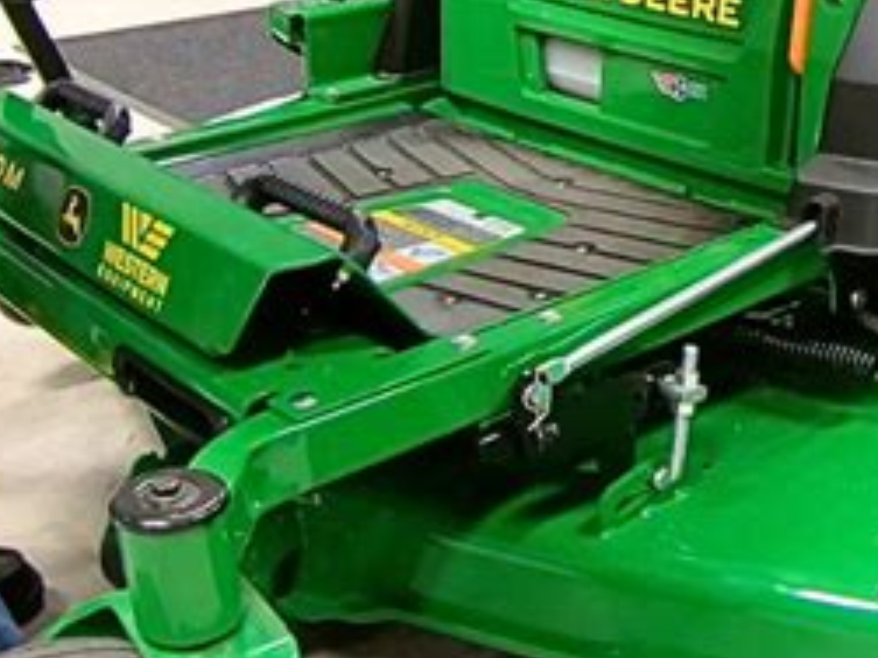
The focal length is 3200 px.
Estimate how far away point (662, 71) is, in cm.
322.5
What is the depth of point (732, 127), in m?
3.156
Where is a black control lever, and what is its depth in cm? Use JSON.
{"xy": [40, 43], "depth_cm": 336.0}
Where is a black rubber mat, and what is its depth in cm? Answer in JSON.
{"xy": [508, 166], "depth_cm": 334.5}
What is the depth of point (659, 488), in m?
2.860
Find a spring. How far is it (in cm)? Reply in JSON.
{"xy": [813, 355], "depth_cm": 304.5}
